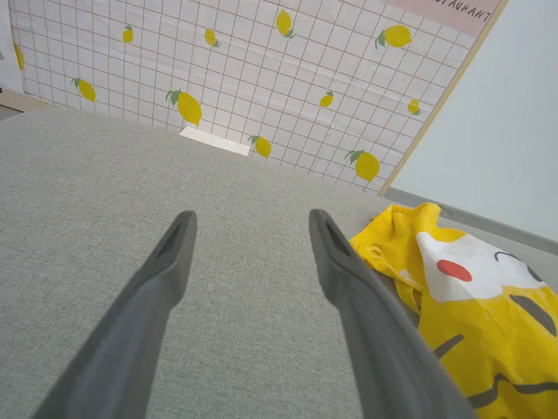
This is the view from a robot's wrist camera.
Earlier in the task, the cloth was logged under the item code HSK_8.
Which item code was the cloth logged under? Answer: Item code HSK_8
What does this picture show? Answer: It shows a gripper above a grey surface with a bunched-up yellow printed cloth to the right and a lemon-patterned backdrop behind.
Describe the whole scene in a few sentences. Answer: Two dark gripper fingers reach over a flat grey surface. A crumpled yellow cloth with white, red and black markings lies on the right. Behind the surface is a white panel with a grid of dark lines and yellow lemons, next to a plain pale area.
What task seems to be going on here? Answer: The gripper may be about to handle the crumpled cloth, perhaps to pick it up or fold it.
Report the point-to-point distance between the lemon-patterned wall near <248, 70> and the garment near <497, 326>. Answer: 76.8cm
